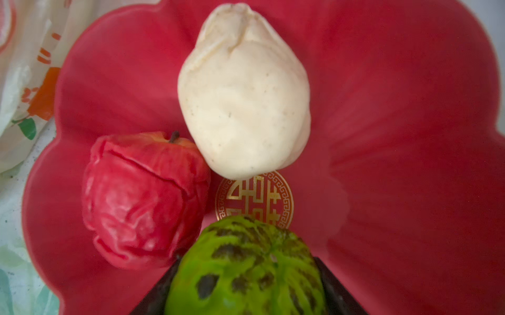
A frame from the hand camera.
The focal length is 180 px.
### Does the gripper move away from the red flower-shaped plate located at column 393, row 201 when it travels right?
No.

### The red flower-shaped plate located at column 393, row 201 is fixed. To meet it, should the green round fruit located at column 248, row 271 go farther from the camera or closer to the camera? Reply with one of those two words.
Farther.

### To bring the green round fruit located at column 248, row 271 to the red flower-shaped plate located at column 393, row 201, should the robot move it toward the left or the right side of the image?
Right.

